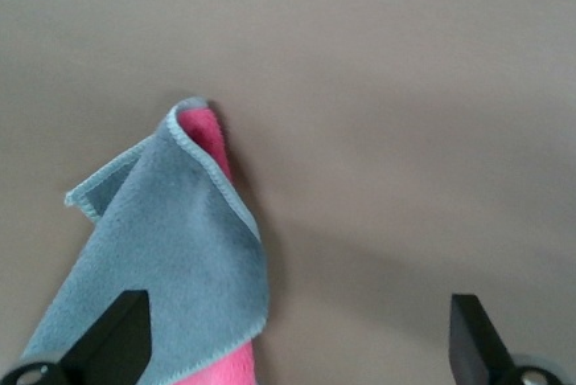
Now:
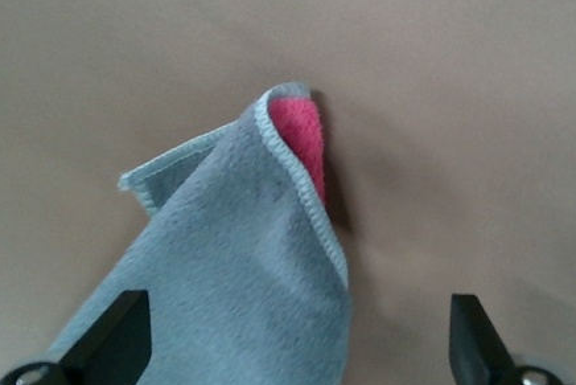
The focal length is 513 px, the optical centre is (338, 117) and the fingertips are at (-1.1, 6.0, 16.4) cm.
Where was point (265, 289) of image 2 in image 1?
[199, 256]
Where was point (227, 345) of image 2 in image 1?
[177, 308]
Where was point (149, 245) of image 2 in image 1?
[99, 244]
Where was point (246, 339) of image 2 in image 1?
[190, 298]
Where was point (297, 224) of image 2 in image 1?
[213, 199]
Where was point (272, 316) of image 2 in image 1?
[208, 274]
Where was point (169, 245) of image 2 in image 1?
[116, 240]
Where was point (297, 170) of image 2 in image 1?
[206, 159]
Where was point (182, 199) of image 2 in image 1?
[121, 200]
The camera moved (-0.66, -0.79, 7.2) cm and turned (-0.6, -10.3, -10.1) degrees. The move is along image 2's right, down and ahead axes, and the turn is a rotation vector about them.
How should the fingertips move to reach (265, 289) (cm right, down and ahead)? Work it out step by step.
Same point in image 1: (199, 256)
Lens distortion: small
Corrected for the turn = (199, 256) rotated by (0.6, 10.3, 10.1) degrees = (273, 228)
Disparity in y = 228 − 289 = -61 px
Pixels from centre = 228 − 117 = 111 px
Depth = (focal length × move down − pixels from centre × move ahead) ÷ disparity = (513 × (-0.79) − 111 × 7.2) ÷ (-61) = (-405.27 − 799.2) ÷ (-61) = -1204.47 ÷ (-61) = 19.7 cm
Right of the camera = (x − centre x) × depth ÷ focal length = (265 − 338) × 19.7 ÷ 513 = -2.8 cm
Down from the camera = (y − centre y) × depth ÷ focal length = (289 − 117) × 19.7 ÷ 513 = 6.6 cm
Offset = (right, down, depth) − fingertips = (-2.8, 6.6, 19.7) − (-1.1, 6.0, 16.4) = (-1.7, 0.6, 3.3) cm
Would closing now pinch that exact spot? no
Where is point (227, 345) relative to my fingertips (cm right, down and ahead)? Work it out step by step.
Same point in image 1: (177, 308)
Lens distortion: small
Corrected for the turn = (177, 308) rotated by (0.6, 10.3, 10.1) degrees = (245, 272)
Disparity in y = 272 − 345 = -73 px
Pixels from centre = 272 − 117 = 155 px
Depth = (focal length × move down − pixels from centre × move ahead) ÷ disparity = (513 × (-0.79) − 155 × 7.2) ÷ (-73) = (-405.27 − 1116) ÷ (-73) = -1521.27 ÷ (-73) = 20.8 cm
Right of the camera = (x − centre x) × depth ÷ focal length = (227 − 338) × 20.8 ÷ 513 = -4.5 cm
Down from the camera = (y − centre y) × depth ÷ focal length = (345 − 117) × 20.8 ÷ 513 = 9.2 cm
Offset = (right, down, depth) − fingertips = (-4.5, 9.2, 20.8) − (-1.1, 6.0, 16.4) = (-3.4, 3.2, 4.4) cm
Would closing now pinch that exact spot? no
